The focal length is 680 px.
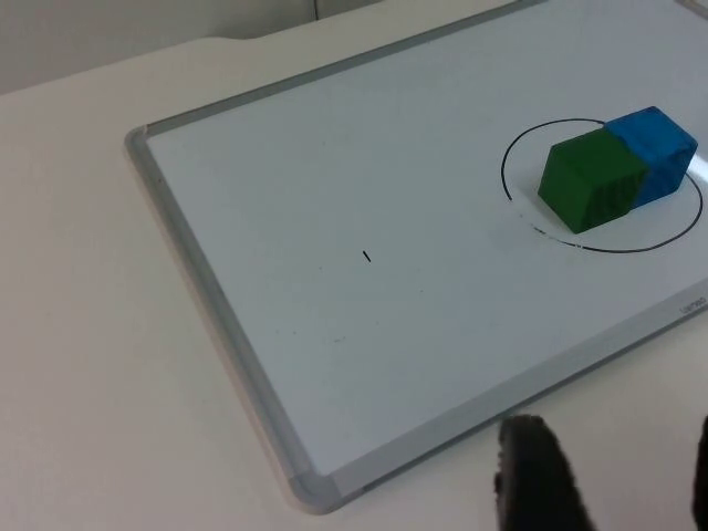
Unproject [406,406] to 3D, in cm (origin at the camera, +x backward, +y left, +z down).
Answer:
(-42.8, -3.0, 8.1)

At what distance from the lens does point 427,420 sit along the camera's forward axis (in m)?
0.420

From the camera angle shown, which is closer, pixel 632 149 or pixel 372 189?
pixel 632 149

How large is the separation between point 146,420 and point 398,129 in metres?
0.330

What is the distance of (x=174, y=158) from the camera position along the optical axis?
59.3cm

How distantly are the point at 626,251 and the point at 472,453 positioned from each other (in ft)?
1.449

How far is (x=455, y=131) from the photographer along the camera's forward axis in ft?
1.972

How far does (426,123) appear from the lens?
611 millimetres

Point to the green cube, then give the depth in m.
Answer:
[589, 180], 0.481 m

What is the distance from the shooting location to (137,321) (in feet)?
1.578

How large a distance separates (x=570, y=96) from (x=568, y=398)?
31.8cm

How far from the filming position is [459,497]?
0.388 metres

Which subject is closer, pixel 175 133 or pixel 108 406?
pixel 108 406

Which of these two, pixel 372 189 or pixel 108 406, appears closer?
pixel 108 406

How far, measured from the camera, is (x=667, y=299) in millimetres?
475

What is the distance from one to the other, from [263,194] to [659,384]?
0.327 metres

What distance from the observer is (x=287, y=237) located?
1.728 feet

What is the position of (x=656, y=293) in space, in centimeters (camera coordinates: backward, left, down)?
(-47.7, -20.8, 1.1)
